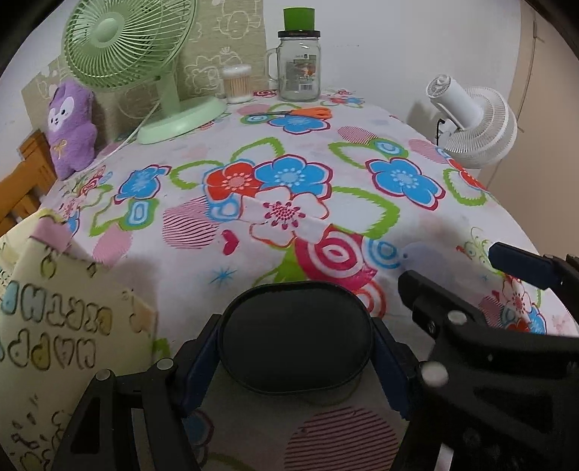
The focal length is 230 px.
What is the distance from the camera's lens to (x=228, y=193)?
196 mm

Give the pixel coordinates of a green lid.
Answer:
[299, 20]

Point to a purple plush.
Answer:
(69, 126)

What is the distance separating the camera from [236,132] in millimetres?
286

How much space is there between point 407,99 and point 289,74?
17.56 inches

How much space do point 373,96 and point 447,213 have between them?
1.714 feet

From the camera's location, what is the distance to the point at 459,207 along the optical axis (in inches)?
7.07

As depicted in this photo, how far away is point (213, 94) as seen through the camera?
0.425m

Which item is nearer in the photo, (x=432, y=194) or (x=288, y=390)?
(x=288, y=390)

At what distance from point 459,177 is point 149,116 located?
0.501m

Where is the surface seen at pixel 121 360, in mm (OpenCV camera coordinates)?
(-80, 56, 76)

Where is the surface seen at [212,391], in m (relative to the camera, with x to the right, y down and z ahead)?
(-0.041, 0.079, 0.095)

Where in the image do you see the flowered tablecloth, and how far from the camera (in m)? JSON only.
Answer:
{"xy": [291, 190], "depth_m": 0.194}

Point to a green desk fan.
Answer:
(140,62)

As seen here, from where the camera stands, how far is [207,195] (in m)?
0.197

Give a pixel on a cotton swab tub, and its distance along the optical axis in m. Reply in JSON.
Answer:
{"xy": [237, 84], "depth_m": 0.364}

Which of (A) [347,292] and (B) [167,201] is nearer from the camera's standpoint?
(A) [347,292]

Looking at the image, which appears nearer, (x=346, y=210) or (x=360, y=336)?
(x=360, y=336)

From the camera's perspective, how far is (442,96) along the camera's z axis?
40.6 cm

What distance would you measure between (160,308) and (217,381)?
0.061 m

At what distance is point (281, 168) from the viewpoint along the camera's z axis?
21.7 cm

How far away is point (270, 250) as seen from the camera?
15.2 cm

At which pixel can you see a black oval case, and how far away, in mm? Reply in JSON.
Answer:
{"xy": [294, 339], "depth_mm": 97}
